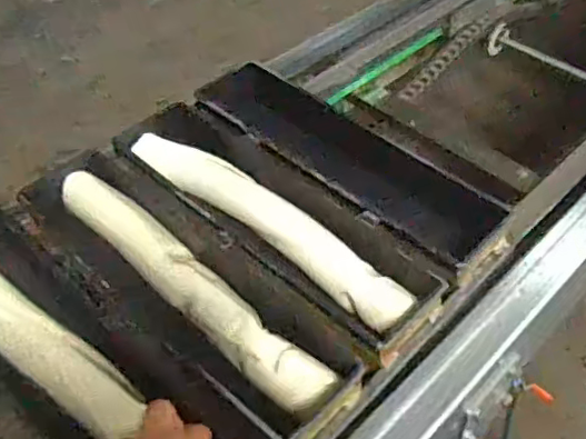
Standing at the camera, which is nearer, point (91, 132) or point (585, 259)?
point (585, 259)

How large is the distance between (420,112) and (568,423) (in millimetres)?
812

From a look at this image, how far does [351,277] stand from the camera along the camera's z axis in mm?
603

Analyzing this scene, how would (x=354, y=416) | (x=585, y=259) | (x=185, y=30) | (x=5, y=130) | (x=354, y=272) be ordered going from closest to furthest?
(x=354, y=416) → (x=354, y=272) → (x=585, y=259) → (x=5, y=130) → (x=185, y=30)

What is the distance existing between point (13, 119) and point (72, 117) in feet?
0.723

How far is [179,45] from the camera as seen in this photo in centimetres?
267.6

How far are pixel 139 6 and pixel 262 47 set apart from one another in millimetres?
507

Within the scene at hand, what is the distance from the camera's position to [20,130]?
7.188ft

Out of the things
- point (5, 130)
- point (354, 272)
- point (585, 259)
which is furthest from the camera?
point (5, 130)

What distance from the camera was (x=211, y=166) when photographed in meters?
0.686

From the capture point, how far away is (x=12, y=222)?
67.1cm

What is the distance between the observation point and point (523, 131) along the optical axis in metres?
2.121

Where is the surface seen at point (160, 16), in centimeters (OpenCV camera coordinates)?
(-52.5, -81.7, 262.1)

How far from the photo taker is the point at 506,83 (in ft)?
6.866

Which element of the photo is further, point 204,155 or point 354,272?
point 204,155

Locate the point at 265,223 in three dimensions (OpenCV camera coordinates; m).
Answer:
(-0.027, 0.004, 0.650)

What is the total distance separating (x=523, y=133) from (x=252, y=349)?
1.824 meters

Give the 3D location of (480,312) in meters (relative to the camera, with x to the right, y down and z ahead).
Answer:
(0.181, 0.090, 0.607)

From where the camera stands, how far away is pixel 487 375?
0.614m

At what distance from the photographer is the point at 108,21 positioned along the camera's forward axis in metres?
2.539

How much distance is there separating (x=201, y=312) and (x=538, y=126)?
1825 mm

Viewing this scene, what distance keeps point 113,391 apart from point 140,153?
0.866ft

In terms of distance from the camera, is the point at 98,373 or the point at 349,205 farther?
the point at 349,205
